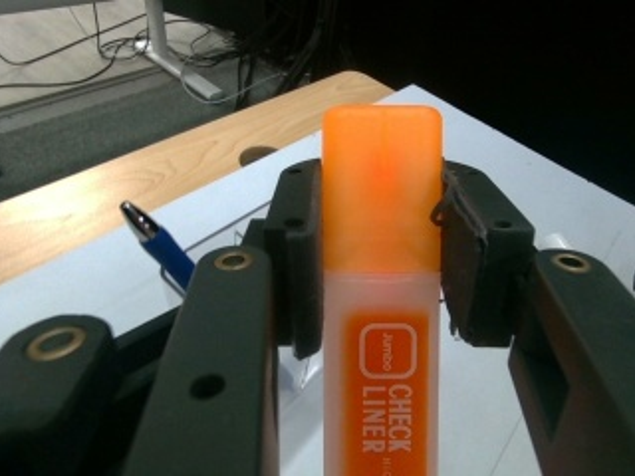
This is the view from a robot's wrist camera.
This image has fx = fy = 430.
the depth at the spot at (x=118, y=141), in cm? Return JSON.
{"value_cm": 139.0}

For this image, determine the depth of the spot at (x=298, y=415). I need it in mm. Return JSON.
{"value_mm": 252}

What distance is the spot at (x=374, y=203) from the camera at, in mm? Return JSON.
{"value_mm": 86}

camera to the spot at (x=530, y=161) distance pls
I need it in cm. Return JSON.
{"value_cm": 47.7}

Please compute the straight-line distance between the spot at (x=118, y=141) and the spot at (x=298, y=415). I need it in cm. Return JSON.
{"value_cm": 135.2}

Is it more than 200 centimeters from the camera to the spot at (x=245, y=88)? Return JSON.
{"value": false}

